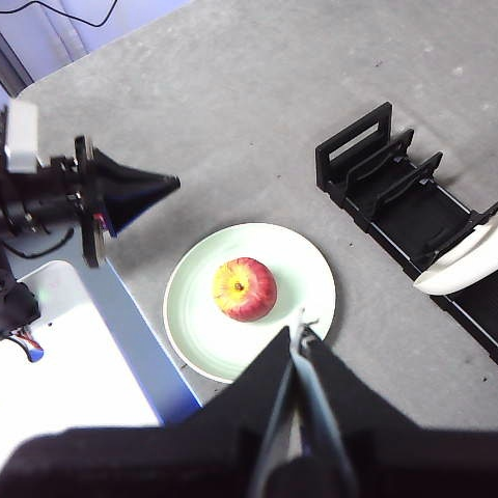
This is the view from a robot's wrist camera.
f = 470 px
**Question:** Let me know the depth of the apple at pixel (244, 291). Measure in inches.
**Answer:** Approximately 19.7 inches.

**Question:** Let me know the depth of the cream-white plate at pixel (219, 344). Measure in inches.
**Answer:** Approximately 21.0 inches.

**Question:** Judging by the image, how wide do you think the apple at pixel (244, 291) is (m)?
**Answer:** Approximately 0.070 meters.

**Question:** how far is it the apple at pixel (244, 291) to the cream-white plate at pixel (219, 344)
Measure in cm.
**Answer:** Approximately 8.0 centimeters.

